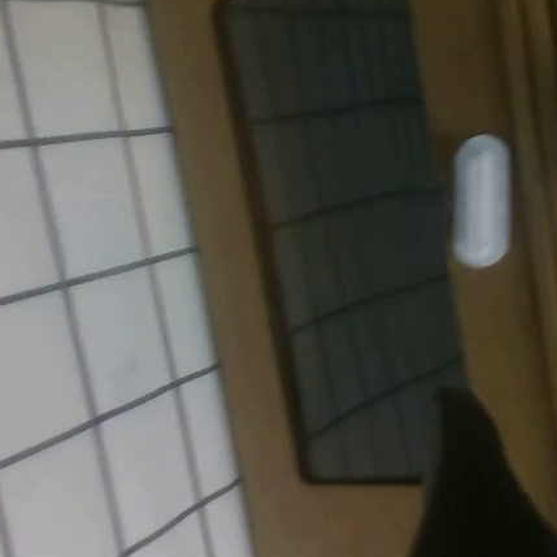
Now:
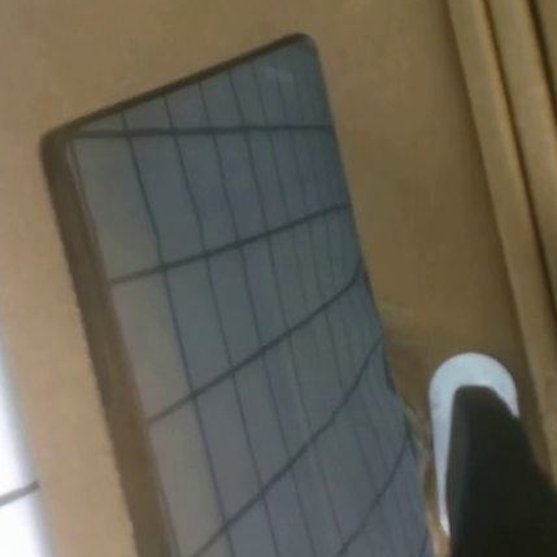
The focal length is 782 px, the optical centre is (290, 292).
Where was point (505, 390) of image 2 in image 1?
[501, 155]
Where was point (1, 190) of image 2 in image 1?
[184, 39]
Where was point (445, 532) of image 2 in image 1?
[462, 249]
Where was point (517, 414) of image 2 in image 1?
[509, 171]
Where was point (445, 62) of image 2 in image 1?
out of view
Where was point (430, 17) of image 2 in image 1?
out of view
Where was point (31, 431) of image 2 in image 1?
[200, 205]
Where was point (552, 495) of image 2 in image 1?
on the gripper
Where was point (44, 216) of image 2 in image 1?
[213, 56]
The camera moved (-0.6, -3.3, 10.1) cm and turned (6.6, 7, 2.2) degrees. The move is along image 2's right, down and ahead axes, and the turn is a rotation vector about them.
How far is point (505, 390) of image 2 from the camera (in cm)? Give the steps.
In image 1: (501, 155)
Lens distortion: small
Corrected for the turn = (501, 155) rotated by (-6.6, -7, -2.2) degrees = (396, 243)
Disparity in y = 243 - 390 = -147 px
Pixels from centre = 243 - 292 = -49 px
Depth = (focal length * move down - pixels from centre * move ahead) / disparity = (782 * (-3.3) - (-49) * 10.1) / (-147) = (-2580.6 - (-494.9)) / (-147) = -2085.7 / (-147) = 14.2 cm
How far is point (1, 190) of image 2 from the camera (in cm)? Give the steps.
In image 1: (184, 39)
Lens distortion: small
Corrected for the turn = (184, 39) rotated by (-6.6, -7, -2.2) degrees = (81, 136)
Disparity in x = 81 - 1 = 80 px
Pixels from centre = 81 - 290 = -209 px
Depth = (focal length * move right - pixels from centre * move ahead) / disparity = (782 * (-0.6) - (-209) * 10.1) / 80 = (-469.2 - (-2110.9)) / 80 = 1641.7 / 80 = 20.5 cm
